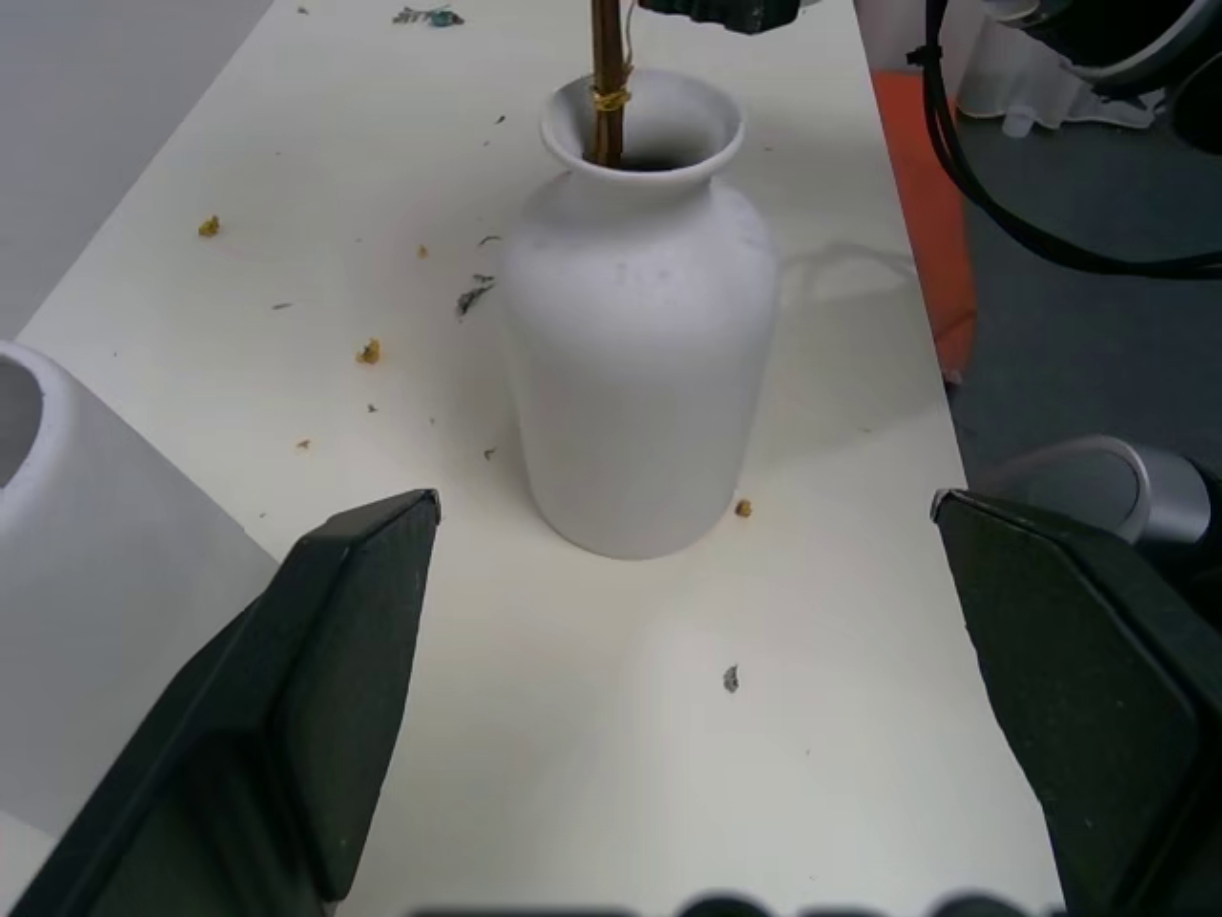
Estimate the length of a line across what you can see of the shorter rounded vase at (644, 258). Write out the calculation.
Physical size ~ 14.1 cm
Edges: (578, 548), (687, 77)
Apparent size = sqrt((687 - 578)**2 + (548 - 77)**2) = 483 px
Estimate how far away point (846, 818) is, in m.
0.20
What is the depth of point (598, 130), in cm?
17.3
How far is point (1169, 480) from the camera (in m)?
0.36
